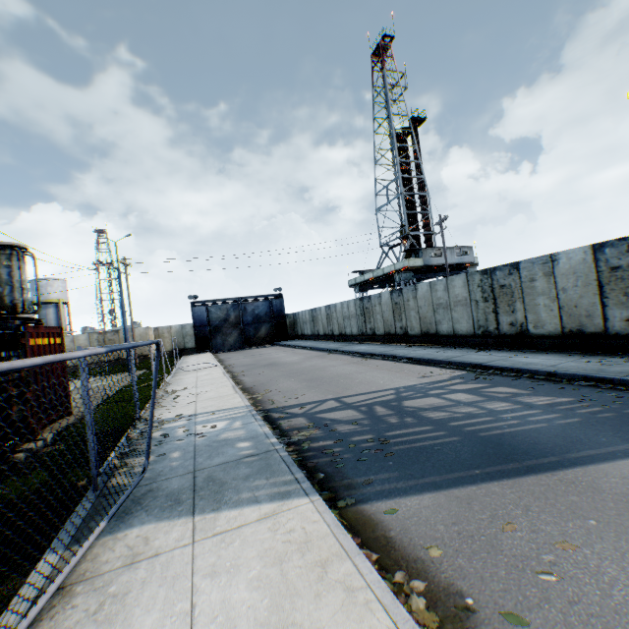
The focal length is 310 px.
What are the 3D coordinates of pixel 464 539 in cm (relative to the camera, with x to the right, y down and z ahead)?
(150, 225, 315)

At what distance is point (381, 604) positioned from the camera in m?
2.34

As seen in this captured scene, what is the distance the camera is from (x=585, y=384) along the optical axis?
757 centimetres

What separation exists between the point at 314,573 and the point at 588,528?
2.72m

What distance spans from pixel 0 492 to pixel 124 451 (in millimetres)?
1771

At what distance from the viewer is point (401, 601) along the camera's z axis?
2.54 metres

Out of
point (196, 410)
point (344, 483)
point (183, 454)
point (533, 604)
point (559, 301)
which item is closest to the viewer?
point (533, 604)

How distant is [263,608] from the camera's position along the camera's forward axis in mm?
2430

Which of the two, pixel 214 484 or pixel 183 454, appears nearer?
pixel 214 484

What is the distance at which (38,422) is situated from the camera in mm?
8469

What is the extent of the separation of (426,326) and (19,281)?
1833cm

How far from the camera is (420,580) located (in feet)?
8.98

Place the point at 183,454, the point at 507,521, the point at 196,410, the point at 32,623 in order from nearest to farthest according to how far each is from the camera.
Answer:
the point at 32,623 → the point at 507,521 → the point at 183,454 → the point at 196,410

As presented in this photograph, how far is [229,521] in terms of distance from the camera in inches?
142

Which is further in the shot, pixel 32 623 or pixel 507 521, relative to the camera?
pixel 507 521

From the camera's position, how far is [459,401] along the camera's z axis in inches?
296

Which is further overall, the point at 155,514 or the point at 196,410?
the point at 196,410

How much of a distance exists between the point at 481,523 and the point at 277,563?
216 cm

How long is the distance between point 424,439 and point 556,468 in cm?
192

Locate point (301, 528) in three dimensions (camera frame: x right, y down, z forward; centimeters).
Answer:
(-14, 226, 332)

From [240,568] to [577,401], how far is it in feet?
23.5

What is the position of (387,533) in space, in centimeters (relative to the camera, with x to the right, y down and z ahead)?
(79, 235, 337)

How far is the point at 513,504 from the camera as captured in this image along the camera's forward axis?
3.57m
